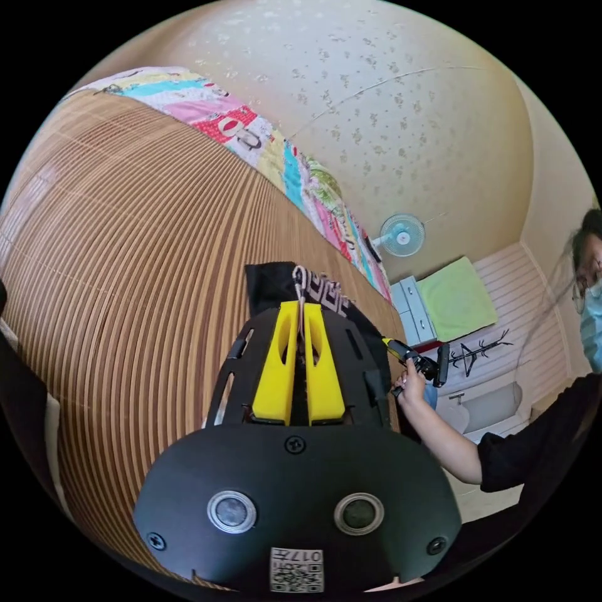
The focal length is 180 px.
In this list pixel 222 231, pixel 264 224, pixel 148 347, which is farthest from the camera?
pixel 264 224

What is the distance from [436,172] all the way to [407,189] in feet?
1.04

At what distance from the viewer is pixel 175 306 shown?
0.496ft

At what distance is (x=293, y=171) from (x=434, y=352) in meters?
2.60

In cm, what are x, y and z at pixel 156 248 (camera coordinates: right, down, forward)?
(-16.2, -6.4, 14.8)

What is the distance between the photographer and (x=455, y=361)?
1.77 m

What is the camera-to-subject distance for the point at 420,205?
4.181 ft

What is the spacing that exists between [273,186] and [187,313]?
1.443 ft

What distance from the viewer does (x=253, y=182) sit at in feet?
1.16

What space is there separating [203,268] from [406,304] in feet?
8.06

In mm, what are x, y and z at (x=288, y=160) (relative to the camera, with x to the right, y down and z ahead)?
(-74, -699, 672)

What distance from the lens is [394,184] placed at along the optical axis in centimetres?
111.9

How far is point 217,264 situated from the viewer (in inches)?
8.31

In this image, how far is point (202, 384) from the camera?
0.480 ft

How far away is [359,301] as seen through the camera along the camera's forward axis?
0.63m

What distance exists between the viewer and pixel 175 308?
0.15 metres

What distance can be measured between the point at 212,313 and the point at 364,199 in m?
1.52

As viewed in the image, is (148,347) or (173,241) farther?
(173,241)

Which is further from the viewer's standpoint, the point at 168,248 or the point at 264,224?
the point at 264,224

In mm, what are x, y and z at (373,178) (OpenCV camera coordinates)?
(539, -986, 1087)

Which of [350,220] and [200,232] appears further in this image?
[350,220]

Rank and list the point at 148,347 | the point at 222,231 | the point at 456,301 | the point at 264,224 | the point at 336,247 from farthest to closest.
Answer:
the point at 456,301 > the point at 336,247 > the point at 264,224 > the point at 222,231 > the point at 148,347

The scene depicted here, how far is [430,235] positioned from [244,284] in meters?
2.17
